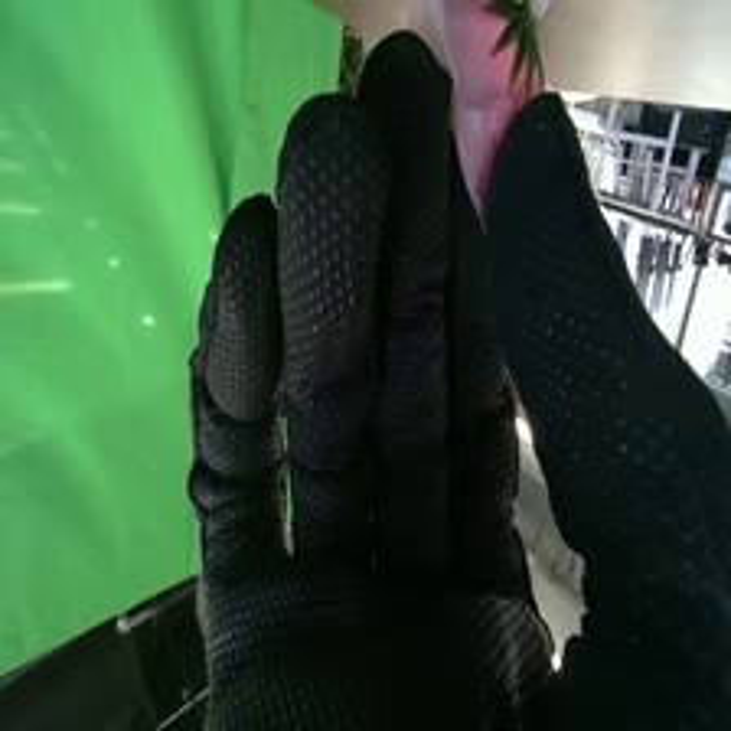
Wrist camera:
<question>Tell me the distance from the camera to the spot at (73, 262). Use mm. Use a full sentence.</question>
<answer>The distance from the camera to the spot at (73, 262) is 912 millimetres.</answer>
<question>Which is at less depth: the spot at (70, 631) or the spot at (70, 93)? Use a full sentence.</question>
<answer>Weighing the spot at (70, 631) against the spot at (70, 93) for camera distance, the nearer is the spot at (70, 93).</answer>
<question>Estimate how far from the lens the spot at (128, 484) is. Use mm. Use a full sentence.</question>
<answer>The estimated depth of the spot at (128, 484) from the camera is 1093 millimetres.</answer>
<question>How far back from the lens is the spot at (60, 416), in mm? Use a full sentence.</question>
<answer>In this image, the depth of the spot at (60, 416) is roughly 956 millimetres.</answer>
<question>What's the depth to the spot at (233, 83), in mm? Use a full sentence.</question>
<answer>The scene depth at the spot at (233, 83) is 1059 millimetres.</answer>
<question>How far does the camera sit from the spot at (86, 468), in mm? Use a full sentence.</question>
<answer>From the lens, the spot at (86, 468) is about 1017 millimetres away.</answer>
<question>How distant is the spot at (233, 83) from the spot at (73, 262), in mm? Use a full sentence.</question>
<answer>As the crow flies, the spot at (73, 262) to the spot at (233, 83) is 490 millimetres.</answer>
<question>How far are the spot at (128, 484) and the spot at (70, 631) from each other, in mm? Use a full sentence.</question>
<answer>Taking depth into account, the spot at (128, 484) and the spot at (70, 631) are 279 millimetres apart.</answer>
